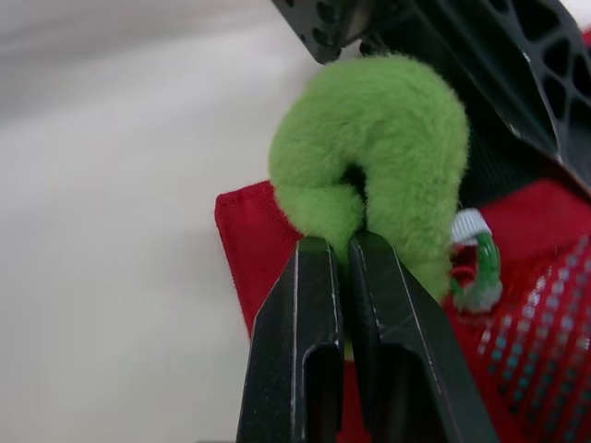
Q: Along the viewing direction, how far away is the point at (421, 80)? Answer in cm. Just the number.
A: 8.1
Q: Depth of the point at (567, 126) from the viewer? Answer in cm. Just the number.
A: 8.7
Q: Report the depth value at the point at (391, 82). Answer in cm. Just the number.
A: 8.1
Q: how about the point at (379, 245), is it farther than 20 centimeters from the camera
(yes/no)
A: no
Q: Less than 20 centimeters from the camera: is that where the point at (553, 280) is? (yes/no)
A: yes
